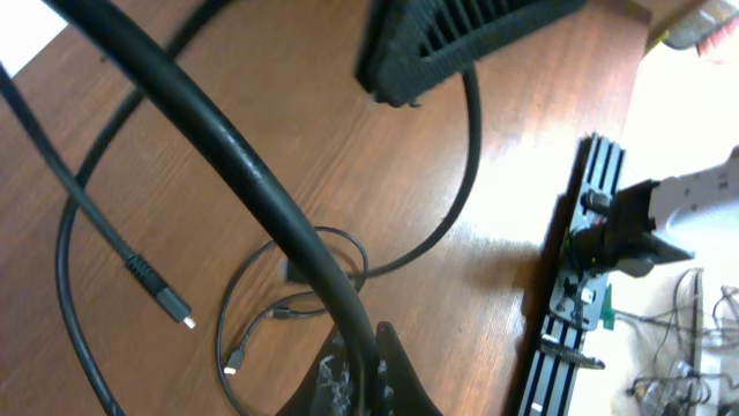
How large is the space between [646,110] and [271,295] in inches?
83.39

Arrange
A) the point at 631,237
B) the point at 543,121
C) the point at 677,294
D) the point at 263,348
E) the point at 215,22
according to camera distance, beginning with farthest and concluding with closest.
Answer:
the point at 677,294 > the point at 543,121 > the point at 215,22 > the point at 263,348 > the point at 631,237

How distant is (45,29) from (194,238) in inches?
13.67

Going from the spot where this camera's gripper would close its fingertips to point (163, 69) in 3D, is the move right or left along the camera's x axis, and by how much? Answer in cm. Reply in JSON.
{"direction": "left", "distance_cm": 3.1}

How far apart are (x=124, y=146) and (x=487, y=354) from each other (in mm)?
529

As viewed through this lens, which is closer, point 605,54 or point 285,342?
point 285,342

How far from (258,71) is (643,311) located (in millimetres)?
1743

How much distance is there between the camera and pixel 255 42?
55.2 cm

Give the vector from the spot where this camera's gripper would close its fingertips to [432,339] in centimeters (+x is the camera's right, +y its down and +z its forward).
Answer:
(7.8, 12.7, 36.7)

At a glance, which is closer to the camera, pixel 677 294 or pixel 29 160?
pixel 29 160

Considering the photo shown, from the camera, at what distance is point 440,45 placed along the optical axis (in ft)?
0.36

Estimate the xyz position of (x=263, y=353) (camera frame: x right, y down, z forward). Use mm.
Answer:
(-121, 164, 425)

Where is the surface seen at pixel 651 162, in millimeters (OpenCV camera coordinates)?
(1320, -217, 1739)

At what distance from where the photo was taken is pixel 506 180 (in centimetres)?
55.1

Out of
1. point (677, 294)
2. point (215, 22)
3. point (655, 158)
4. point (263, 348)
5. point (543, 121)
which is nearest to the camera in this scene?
point (263, 348)

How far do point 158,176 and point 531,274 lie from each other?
1.660ft

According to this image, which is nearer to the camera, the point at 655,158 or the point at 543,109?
the point at 543,109

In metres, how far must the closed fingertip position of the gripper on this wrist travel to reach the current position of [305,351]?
0.37

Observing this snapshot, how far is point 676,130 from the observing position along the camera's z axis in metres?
1.83

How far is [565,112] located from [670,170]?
5.151 feet

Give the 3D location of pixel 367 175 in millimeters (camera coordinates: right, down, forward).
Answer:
(-3, -46, 515)

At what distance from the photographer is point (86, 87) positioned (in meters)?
0.49

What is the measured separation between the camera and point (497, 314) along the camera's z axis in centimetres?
48.7

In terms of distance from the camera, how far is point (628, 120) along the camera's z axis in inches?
24.93

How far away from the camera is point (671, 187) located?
360 mm

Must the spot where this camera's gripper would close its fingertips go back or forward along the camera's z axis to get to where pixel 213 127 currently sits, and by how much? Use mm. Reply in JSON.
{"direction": "back", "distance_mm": 35}

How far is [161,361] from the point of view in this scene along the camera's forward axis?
15.97 inches
